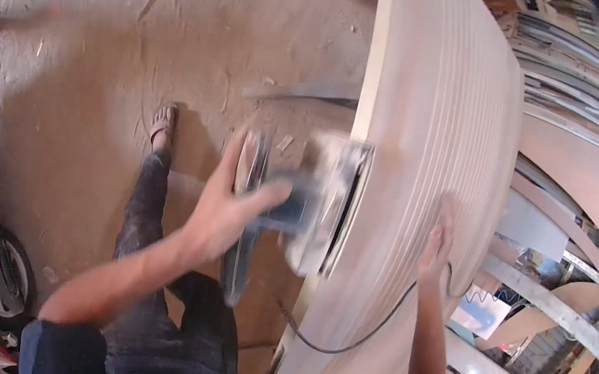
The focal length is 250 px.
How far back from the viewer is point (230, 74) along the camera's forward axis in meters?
0.872

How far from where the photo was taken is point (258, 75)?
3.000 ft

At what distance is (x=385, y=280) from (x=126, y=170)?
0.969m

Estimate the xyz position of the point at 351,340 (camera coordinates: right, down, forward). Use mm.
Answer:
(117, 316, 433)

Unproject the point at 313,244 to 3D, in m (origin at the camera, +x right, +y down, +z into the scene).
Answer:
(0.017, 0.069, 0.289)

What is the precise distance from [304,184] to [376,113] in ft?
0.434

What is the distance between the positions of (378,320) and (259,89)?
895mm

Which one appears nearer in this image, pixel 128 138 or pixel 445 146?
pixel 445 146

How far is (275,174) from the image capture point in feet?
0.865

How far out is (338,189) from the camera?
0.276 m

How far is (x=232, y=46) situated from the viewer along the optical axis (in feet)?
2.762

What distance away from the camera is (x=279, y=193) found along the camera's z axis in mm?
244

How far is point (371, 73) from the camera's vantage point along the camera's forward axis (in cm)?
29.6

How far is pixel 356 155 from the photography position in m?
0.270

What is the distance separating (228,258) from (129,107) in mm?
822

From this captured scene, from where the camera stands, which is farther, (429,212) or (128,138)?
(128,138)

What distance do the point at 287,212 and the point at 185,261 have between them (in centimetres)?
12.3

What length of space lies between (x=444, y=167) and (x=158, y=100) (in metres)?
0.930

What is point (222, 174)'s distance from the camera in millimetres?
255

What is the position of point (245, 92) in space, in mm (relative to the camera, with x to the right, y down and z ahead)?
(-208, -379, 908)
